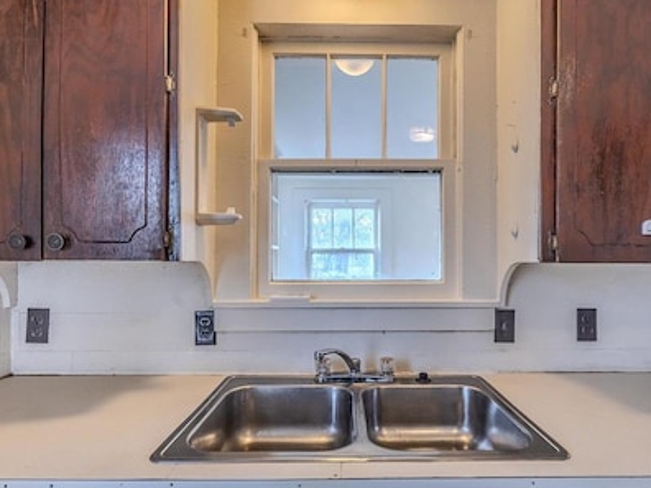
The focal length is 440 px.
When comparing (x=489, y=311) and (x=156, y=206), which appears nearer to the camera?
(x=156, y=206)

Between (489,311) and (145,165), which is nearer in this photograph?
(145,165)

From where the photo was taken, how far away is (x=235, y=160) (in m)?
1.57

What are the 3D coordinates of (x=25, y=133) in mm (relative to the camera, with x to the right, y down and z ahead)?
(-769, -283, 1201)

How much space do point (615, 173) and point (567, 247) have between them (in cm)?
23

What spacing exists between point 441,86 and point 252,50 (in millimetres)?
685

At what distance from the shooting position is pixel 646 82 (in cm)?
112

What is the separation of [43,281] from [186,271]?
473 millimetres

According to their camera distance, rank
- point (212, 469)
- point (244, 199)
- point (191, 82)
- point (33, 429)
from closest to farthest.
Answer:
1. point (212, 469)
2. point (33, 429)
3. point (191, 82)
4. point (244, 199)

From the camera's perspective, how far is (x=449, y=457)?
2.77 ft

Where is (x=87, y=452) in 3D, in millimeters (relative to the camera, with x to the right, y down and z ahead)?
(-473, 420, 911)

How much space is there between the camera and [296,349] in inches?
58.6

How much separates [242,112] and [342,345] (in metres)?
0.87

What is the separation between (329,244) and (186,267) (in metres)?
0.50

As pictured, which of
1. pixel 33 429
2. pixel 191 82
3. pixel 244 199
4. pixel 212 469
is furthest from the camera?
pixel 244 199

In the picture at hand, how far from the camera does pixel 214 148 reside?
1558 millimetres

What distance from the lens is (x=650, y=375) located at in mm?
1397

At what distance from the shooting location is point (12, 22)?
1211 mm

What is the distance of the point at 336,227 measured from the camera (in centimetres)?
164

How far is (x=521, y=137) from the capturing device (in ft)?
4.24

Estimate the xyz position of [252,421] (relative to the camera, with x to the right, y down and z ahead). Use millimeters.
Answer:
(-220, 547, 1365)

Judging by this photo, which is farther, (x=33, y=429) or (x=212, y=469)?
(x=33, y=429)

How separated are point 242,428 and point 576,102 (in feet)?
4.35
